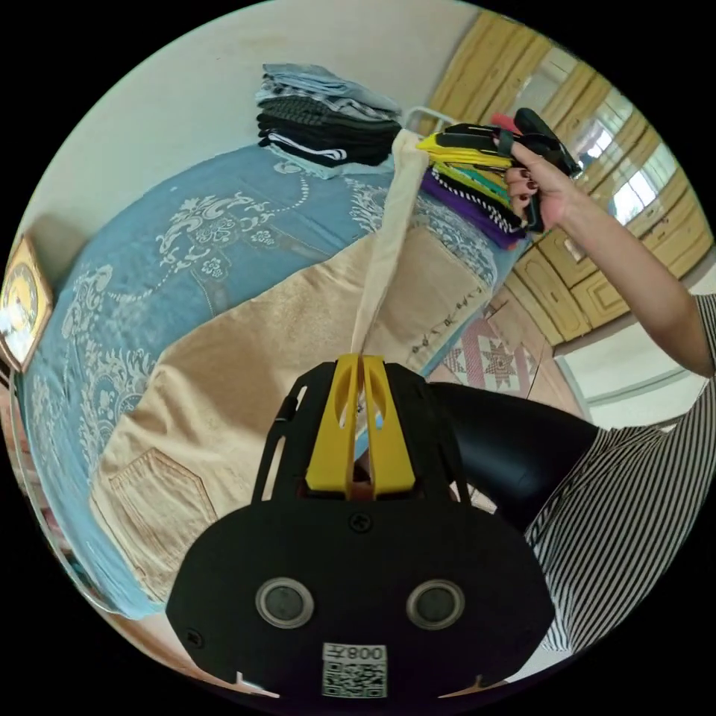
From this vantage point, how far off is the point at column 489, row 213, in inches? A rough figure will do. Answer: 23 in
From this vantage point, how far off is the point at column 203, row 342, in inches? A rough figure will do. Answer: 13 in
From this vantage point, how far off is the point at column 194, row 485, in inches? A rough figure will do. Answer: 10 in
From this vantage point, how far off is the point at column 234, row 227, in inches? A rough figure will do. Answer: 17 in
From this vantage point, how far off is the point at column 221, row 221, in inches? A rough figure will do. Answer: 17 in
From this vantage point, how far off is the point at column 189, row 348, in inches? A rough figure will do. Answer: 12 in
